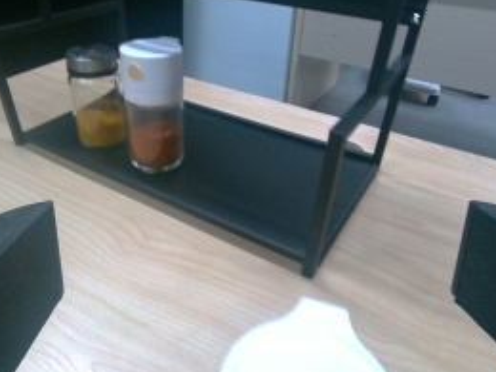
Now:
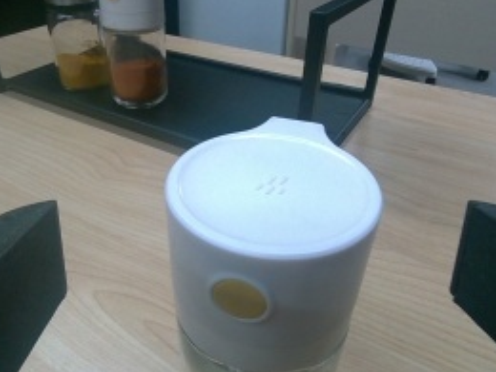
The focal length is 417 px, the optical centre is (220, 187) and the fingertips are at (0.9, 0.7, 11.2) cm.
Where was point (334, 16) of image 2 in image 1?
[349, 129]
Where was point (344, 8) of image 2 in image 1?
[358, 117]
